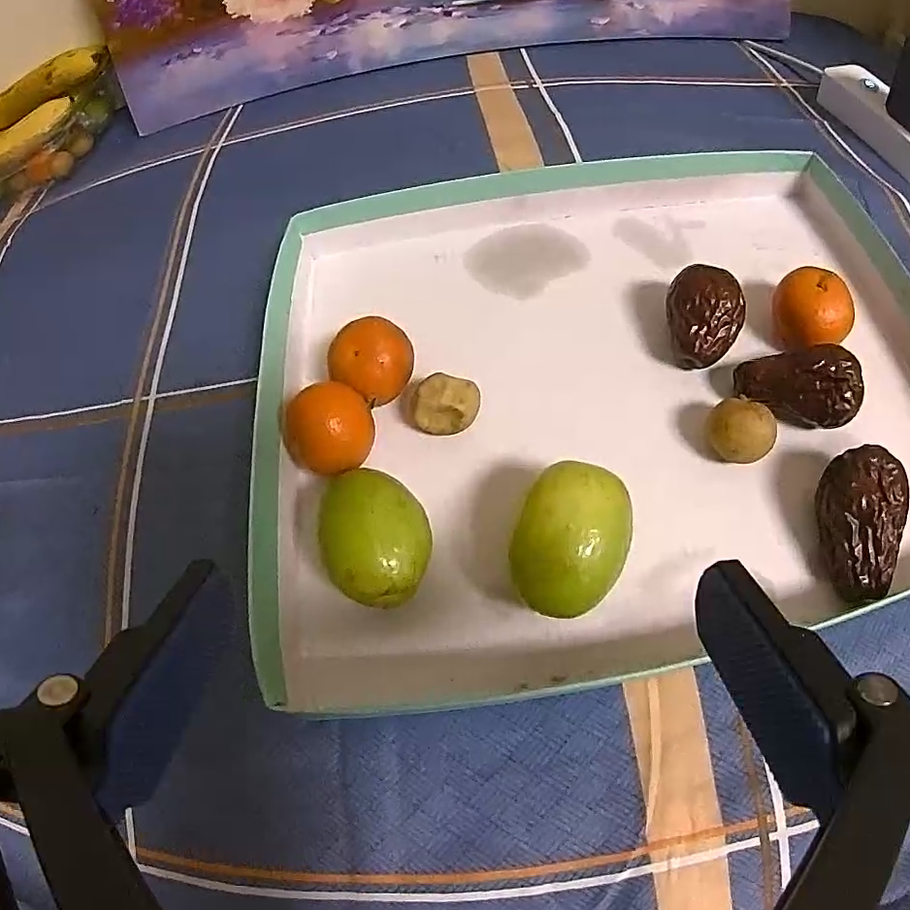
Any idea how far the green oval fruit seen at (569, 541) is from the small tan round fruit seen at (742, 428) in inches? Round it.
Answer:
Somewhere around 3 in.
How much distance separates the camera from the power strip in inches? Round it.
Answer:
It's roughly 13 in from the lens.
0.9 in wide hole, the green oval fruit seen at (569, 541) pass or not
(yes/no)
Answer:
no
